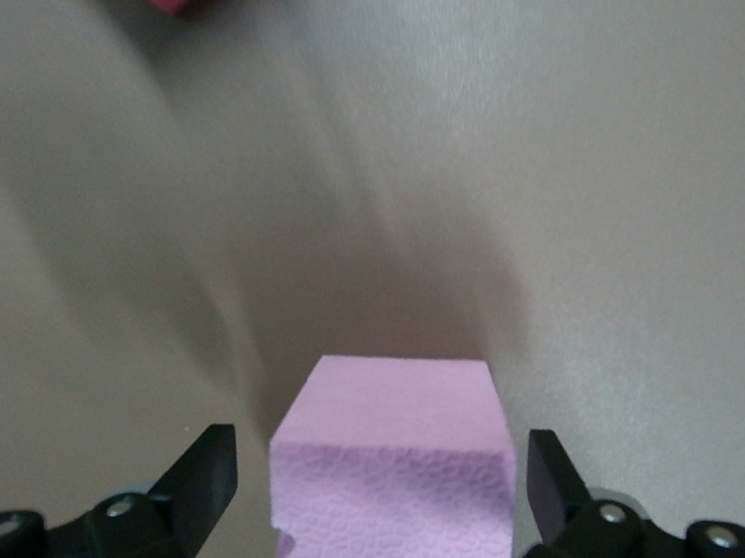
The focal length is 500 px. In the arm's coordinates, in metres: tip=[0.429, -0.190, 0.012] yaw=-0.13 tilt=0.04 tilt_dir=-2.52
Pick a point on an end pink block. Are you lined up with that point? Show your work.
End pink block: at (394, 454)
Spot straight below the gripper: (383, 455)
Offset right in the picture: about 0.007 m
Offset up in the picture: about 0.022 m
Picture right, in the arm's axes = (cos(yaw), sin(yaw)) = (cos(-0.13), sin(-0.13)) = (0.992, -0.130)
Picture up, in the arm's axes = (-sin(yaw), cos(yaw)) = (0.130, 0.992)
Move = offset right * picture right + offset up * picture up = 0.007 * (0.992, -0.130) + 0.022 * (0.130, 0.992) = (0.010, 0.021) m
Goal = tip + move = (0.429, -0.190) + (0.010, 0.021) = (0.439, -0.169) m
Length of the move = sqrt(0.010^2 + 0.021^2) = 0.023 m
Lined up (within 0.02 m)? 0.023 >= 0.02, so no
